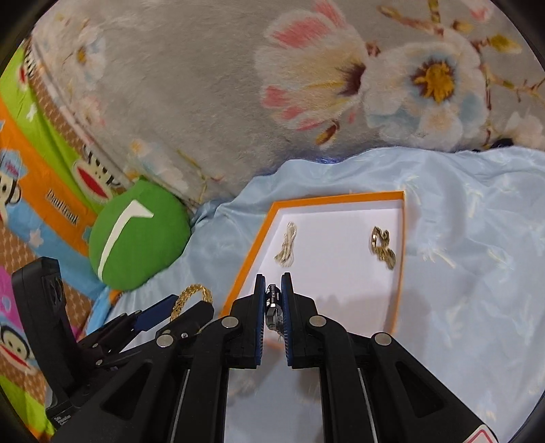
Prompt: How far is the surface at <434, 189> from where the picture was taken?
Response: 8.3 inches

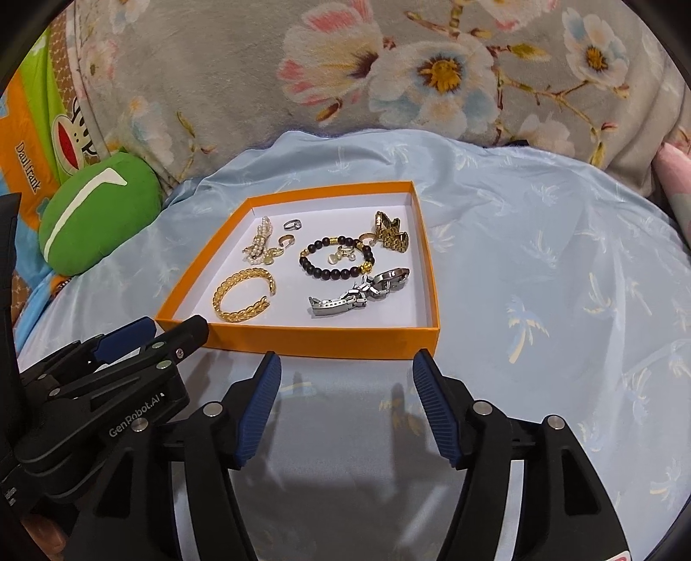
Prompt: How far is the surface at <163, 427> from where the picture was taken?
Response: 2.5 inches

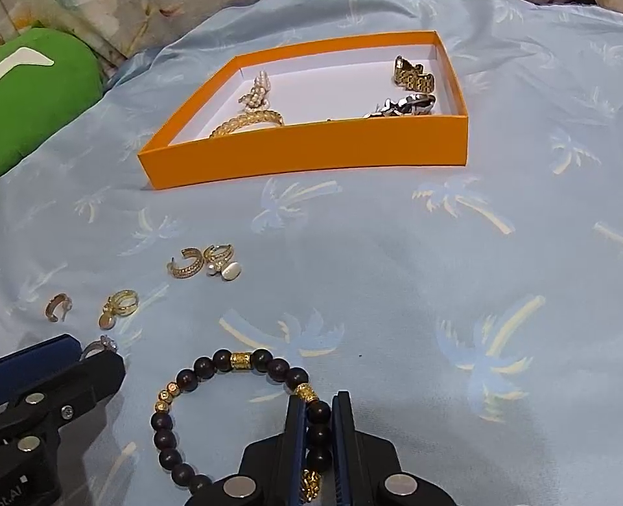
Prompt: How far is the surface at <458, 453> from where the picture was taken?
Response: 4.1 inches

